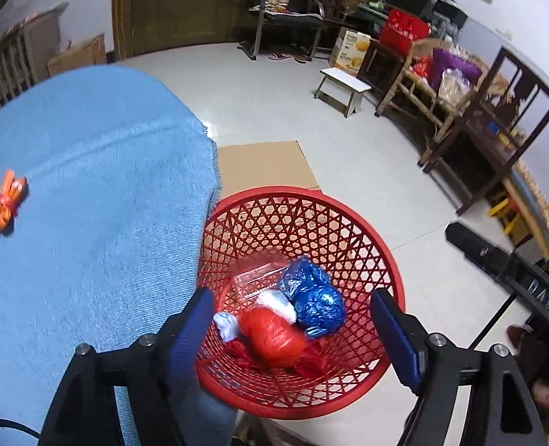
Query: Is the red basket @ (386, 268) less than 20 inches away from where the picture was taken? (yes/no)
Result: yes
Query: Identify whichever of point (237, 309) and the blue-clothed bench @ (93, 193) lies farther from the camera.
Result: point (237, 309)
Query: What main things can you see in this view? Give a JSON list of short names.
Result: ["red plastic basket", "crumpled blue wrappers", "crumpled red wrapper", "blue cloth", "orange wrapper", "cardboard", "white-topped stool", "wooden chair", "black gripper fingers"]
Query: Depth estimate for point (175, 209), please. Use inches.
Result: 7.4
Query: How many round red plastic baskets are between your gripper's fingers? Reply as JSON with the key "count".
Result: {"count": 1}
Query: Does the blue bag @ (315, 300) sit beyond the 6 inches mark from the camera? (yes/no)
Result: yes
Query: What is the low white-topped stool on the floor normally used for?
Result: It is normally used for sitting on or for stepping up to reach things.
